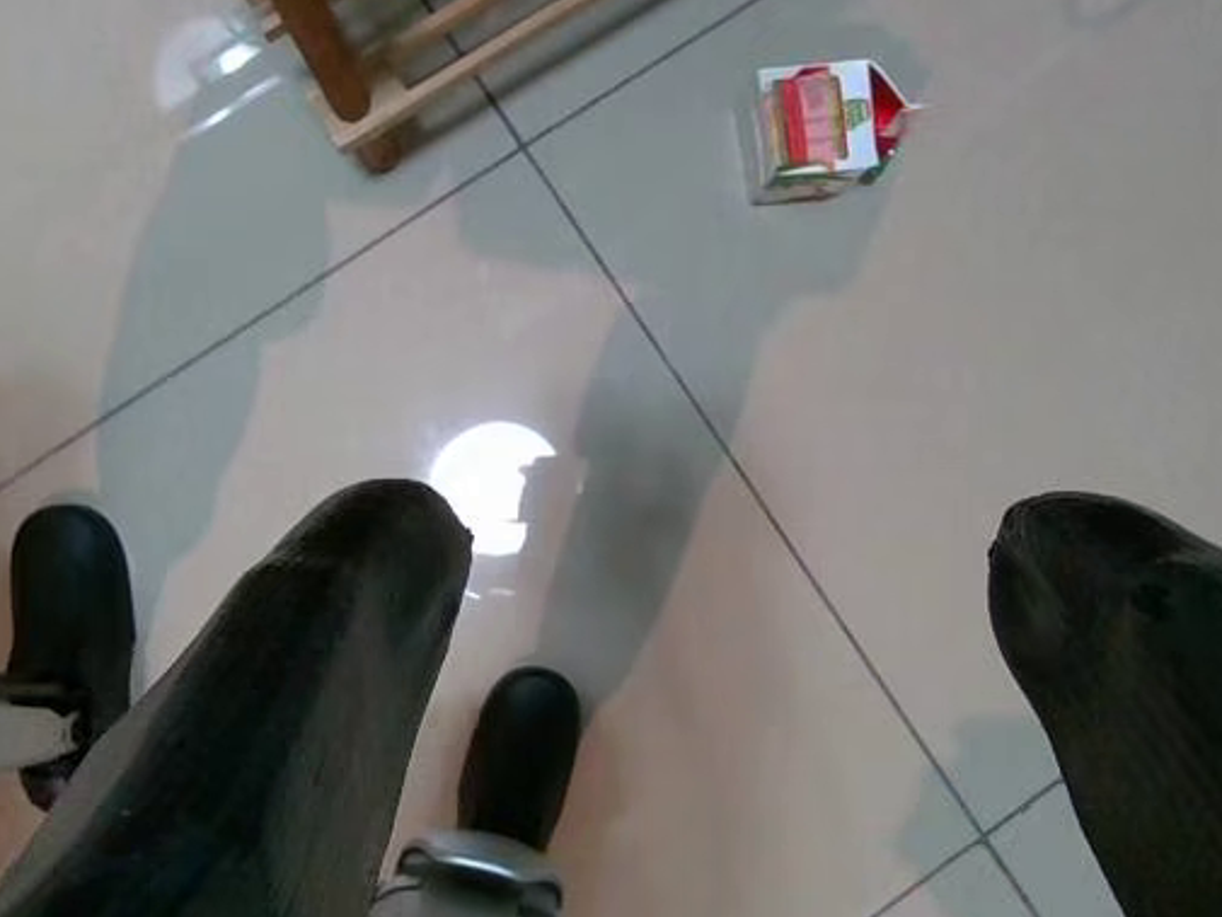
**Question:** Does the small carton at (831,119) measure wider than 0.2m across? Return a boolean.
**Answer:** False

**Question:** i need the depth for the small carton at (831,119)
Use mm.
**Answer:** 619mm.

